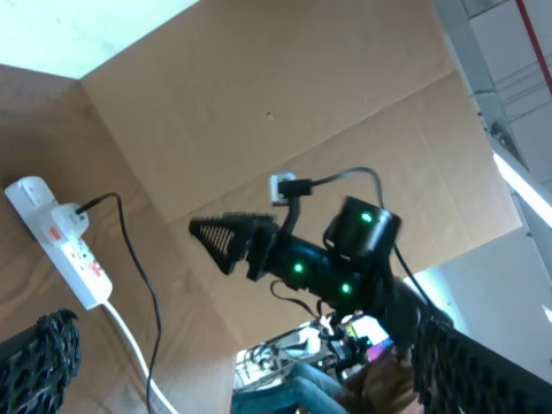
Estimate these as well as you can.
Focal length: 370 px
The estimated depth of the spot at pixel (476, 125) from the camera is 868mm.
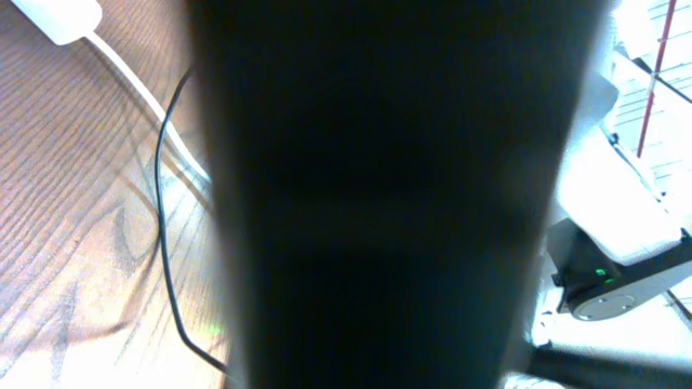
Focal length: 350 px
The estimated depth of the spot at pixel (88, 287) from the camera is 270mm.
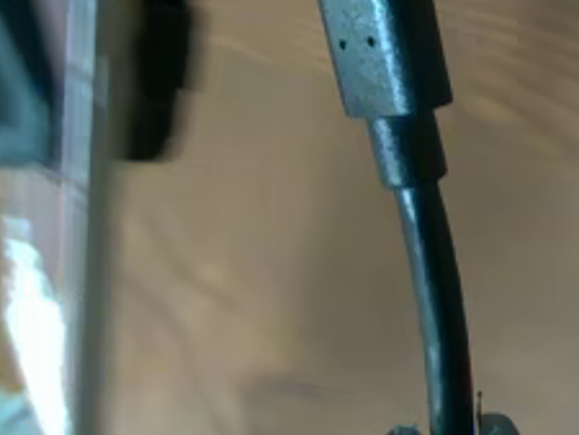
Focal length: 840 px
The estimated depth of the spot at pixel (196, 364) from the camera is 656mm.
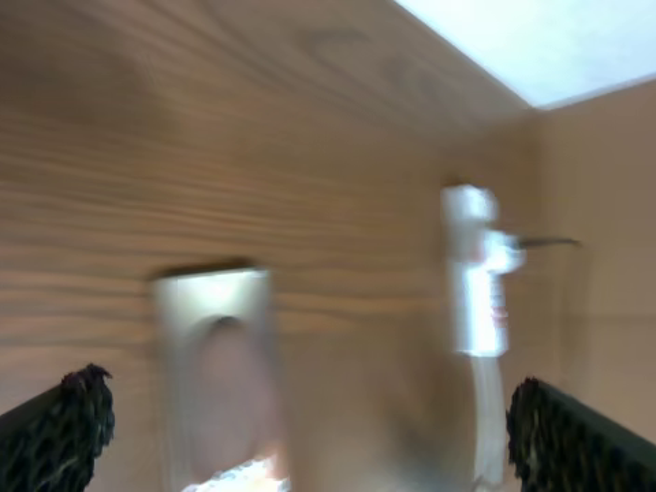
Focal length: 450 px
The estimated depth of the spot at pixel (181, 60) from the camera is 282mm.
